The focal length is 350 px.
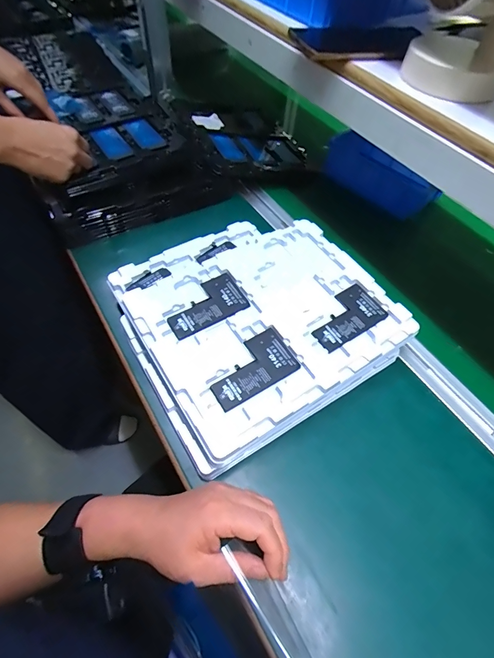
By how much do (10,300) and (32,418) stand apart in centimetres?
42.7

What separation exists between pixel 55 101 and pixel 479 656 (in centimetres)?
109.7

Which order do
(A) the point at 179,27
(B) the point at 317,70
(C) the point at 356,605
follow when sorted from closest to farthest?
(C) the point at 356,605 < (B) the point at 317,70 < (A) the point at 179,27

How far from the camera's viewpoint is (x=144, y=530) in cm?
28.5

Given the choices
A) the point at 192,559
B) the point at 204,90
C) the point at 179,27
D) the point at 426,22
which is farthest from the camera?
the point at 204,90

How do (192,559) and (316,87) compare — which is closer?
(192,559)

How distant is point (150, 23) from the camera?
0.66m

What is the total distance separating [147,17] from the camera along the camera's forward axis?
653 millimetres

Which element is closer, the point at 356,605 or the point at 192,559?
the point at 192,559

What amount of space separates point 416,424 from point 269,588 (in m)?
0.23

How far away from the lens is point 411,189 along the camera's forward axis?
22.37 inches

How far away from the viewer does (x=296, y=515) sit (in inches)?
13.49

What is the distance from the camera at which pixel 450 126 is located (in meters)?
0.32

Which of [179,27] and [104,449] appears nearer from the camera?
[179,27]

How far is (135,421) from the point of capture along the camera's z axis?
1.07 metres

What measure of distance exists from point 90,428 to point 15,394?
0.24m

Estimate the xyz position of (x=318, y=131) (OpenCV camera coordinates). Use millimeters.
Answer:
(198, -551, 964)

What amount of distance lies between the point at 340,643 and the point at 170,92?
3.119ft

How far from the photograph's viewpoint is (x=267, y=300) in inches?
16.33

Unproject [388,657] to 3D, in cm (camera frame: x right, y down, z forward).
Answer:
(12.2, 28.2, 29.7)

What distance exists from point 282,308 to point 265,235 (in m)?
0.12

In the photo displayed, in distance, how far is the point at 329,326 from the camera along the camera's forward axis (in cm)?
40.0

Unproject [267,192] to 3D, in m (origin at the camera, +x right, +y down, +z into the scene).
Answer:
(0.036, -0.244, 0.619)
